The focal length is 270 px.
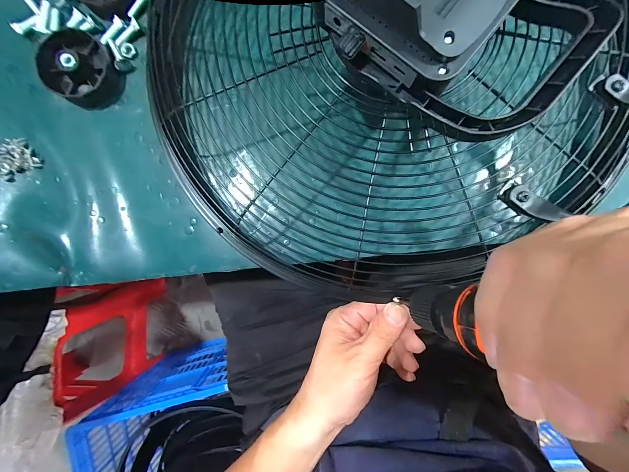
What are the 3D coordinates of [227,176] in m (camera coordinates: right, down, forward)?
(-0.090, -0.062, 0.283)

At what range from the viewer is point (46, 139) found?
0.30 meters

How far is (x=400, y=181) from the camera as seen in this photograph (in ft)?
0.91

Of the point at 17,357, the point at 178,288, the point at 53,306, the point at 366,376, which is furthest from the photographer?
the point at 178,288

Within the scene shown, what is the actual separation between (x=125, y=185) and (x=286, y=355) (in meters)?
0.29

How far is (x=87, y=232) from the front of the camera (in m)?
0.30

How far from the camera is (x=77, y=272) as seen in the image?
283 mm

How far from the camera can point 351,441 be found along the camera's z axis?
0.890 feet

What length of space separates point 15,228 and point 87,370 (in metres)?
0.94

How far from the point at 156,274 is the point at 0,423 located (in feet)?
2.01

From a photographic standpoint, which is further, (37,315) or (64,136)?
(37,315)

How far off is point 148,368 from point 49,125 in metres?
0.86

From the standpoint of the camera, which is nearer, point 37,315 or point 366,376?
point 366,376

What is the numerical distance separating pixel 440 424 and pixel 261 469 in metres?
0.18

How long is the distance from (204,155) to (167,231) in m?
0.09

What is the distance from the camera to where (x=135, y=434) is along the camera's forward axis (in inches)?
31.21

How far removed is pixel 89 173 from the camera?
0.995 ft

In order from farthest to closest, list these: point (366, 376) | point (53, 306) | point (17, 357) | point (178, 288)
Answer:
point (178, 288) → point (53, 306) → point (17, 357) → point (366, 376)

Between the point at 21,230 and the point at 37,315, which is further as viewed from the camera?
the point at 37,315

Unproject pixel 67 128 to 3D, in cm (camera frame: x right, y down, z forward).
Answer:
(-26.4, -11.5, 29.3)

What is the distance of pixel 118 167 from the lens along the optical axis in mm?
283

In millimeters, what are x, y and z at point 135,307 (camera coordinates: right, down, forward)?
(-569, 226, 871)

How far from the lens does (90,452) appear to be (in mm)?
657
